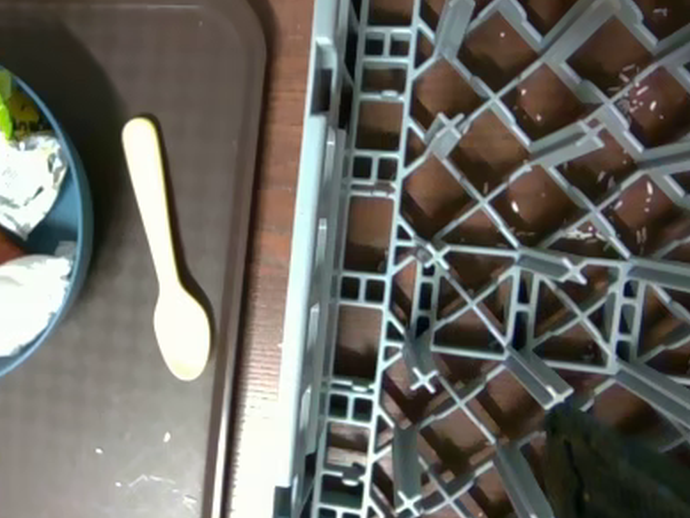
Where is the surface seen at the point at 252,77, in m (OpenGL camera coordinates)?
(-0.055, 0.107, -0.332)

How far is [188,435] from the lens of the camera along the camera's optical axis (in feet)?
1.14

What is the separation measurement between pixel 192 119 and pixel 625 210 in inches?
9.56

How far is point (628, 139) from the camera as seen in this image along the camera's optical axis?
12.17 inches

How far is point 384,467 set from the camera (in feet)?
1.11

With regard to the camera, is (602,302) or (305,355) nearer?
(305,355)

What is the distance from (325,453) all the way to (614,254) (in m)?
0.19

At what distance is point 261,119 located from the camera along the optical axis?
0.33 m

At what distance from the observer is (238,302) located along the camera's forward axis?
0.34 meters

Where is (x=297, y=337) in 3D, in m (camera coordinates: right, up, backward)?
(-0.021, -0.033, -0.242)

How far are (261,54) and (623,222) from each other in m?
0.22

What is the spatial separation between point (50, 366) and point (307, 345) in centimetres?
19.9

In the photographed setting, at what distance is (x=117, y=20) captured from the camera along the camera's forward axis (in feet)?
1.10

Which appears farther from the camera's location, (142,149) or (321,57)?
(142,149)

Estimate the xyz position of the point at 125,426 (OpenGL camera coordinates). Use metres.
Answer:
(-0.140, -0.107, -0.351)

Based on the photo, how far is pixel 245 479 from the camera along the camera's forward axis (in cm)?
34.7

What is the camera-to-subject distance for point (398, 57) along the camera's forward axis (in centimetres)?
31.5

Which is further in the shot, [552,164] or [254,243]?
[254,243]

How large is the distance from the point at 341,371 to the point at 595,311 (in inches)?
5.40

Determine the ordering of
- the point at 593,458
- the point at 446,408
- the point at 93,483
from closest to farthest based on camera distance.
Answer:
the point at 593,458, the point at 446,408, the point at 93,483

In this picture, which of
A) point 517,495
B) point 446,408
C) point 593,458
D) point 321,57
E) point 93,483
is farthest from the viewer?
point 93,483

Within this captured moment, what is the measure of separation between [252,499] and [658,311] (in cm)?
24.7

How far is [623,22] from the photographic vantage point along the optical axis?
30.9 centimetres
